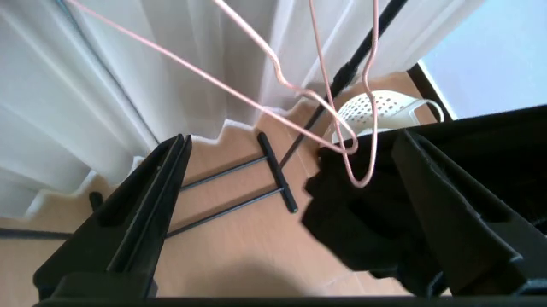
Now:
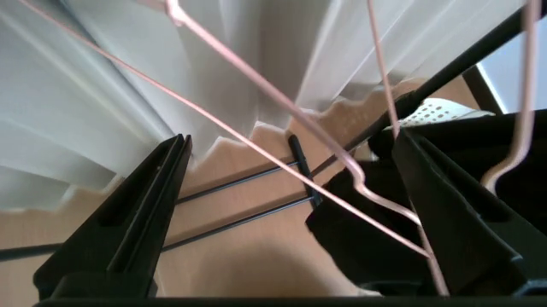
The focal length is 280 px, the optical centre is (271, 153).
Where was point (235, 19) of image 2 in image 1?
[199, 13]
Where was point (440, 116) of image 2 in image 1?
[390, 107]
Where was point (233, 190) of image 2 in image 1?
[207, 186]
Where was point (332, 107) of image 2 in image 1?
[296, 107]
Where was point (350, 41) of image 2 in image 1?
[304, 39]
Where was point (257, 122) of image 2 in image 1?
[226, 120]
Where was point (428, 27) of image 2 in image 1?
[369, 27]
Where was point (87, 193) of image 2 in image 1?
[58, 196]
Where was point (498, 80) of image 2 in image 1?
[438, 76]
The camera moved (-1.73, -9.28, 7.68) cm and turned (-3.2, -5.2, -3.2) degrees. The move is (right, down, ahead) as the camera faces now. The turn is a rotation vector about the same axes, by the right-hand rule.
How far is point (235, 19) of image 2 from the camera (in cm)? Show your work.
In image 1: (199, 13)
Lens distortion: small
Corrected for the turn = (199, 13) rotated by (3.2, 5.2, 3.2) degrees = (232, -8)
Shift in y = -8 - 19 = -27 px
Pixels from centre = -8 - 153 = -161 px
Depth = (focal length * move down - pixels from centre * move ahead) / shift = (280 * (-9.28) - (-161) * 7.68) / (-27) = (-2598.4 - (-1236.48)) / (-27) = -1361.92 / (-27) = 50.4 cm
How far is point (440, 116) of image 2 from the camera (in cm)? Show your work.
In image 1: (390, 107)
Lens distortion: small
Corrected for the turn = (390, 107) rotated by (3.2, 5.2, 3.2) degrees = (426, 96)
Shift in y = 96 - 116 = -20 px
Pixels from centre = 96 - 153 = -57 px
Depth = (focal length * move down - pixels from centre * move ahead) / shift = (280 * (-9.28) - (-57) * 7.68) / (-20) = (-2598.4 - (-437.76)) / (-20) = -2160.64 / (-20) = 108.0 cm
